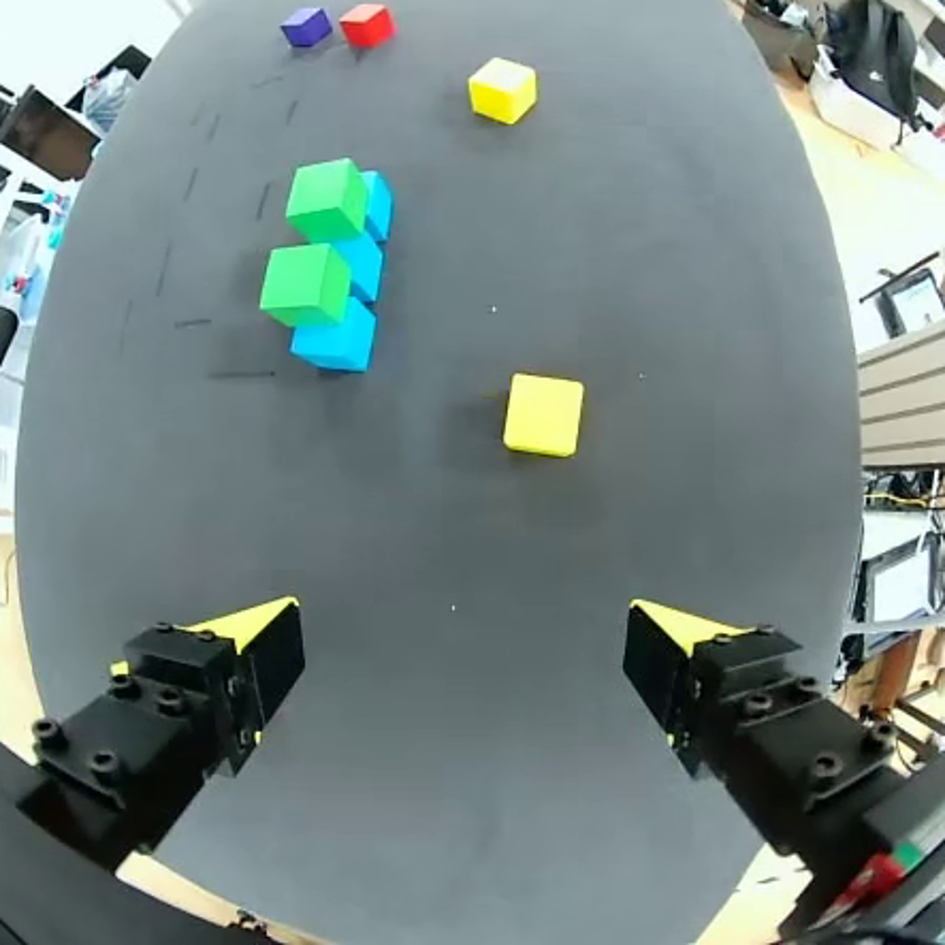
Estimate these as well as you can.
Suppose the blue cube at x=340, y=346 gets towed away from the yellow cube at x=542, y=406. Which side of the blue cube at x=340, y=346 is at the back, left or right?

Right

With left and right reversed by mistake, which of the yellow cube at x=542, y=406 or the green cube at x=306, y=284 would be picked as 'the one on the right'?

The green cube

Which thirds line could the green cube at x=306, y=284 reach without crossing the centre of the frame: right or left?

Left

